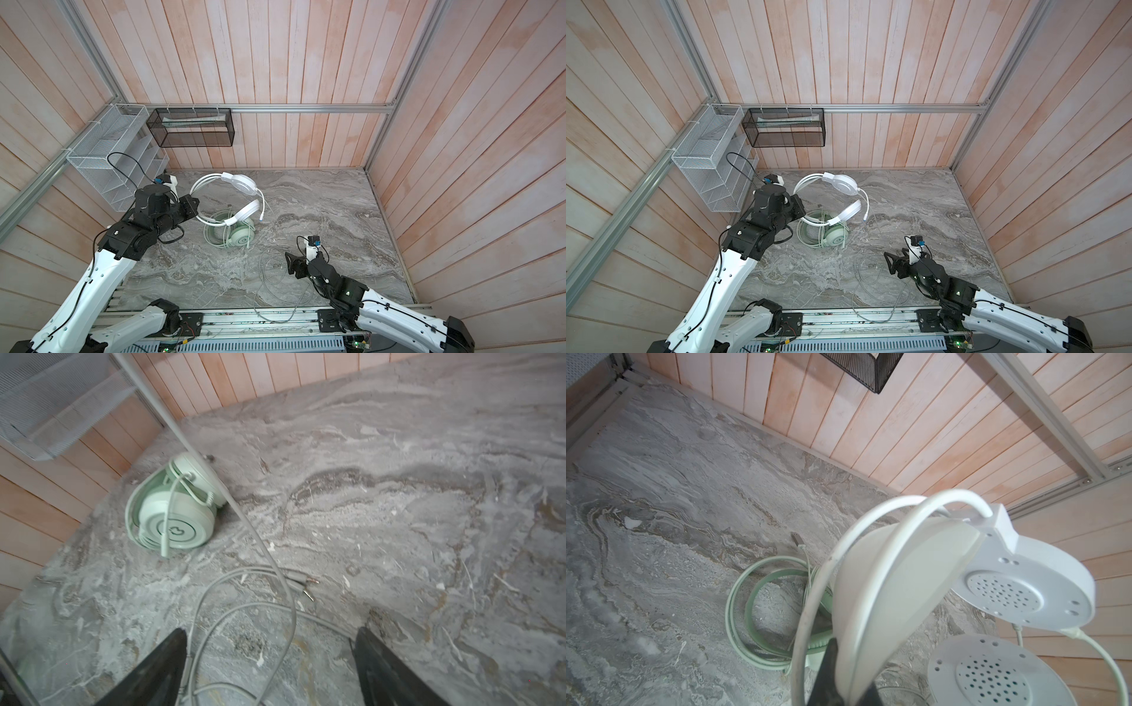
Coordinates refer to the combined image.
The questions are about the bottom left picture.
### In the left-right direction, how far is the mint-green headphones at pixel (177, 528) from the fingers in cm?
12.5 left

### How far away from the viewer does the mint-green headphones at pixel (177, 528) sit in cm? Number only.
27.8

